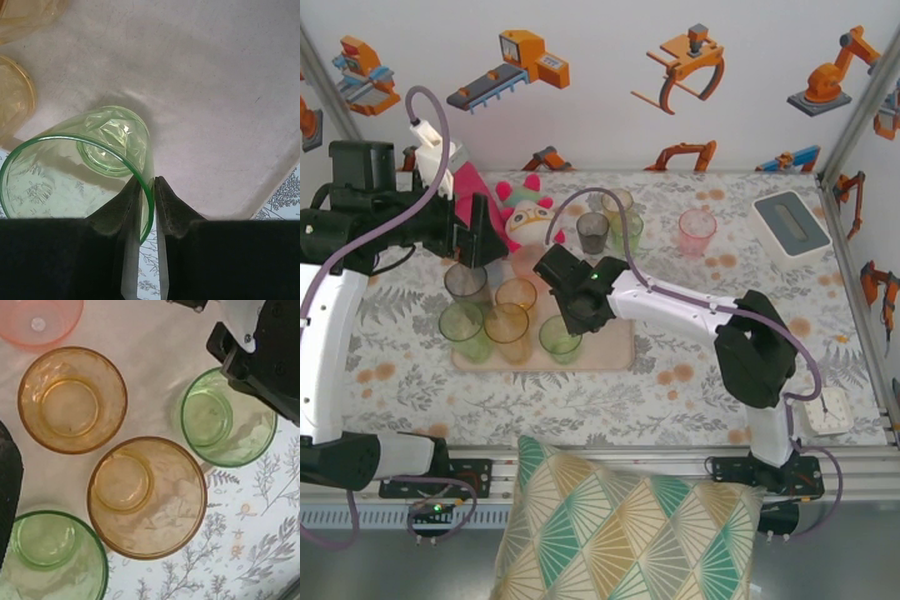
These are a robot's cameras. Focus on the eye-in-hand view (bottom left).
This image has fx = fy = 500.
Point [51, 443] and point [152, 302]: which is further from the camera?
Answer: Point [152, 302].
Please report the distance between the lens and point [127, 332]. Use inches. No need to be exact.
Answer: Depth: 19 in.
how far away is point [123, 388] from the camera in this shot
Use inches. No need to be exact.
Answer: About 15 in from the camera.
Tell me how far it is between point [199, 566] and point [127, 332]. Use inches. No need to be exact.
Answer: My estimate is 9 in.
Find the distance between point [199, 566] and the camera. Use inches. No need to be exact.
Answer: 20 in.
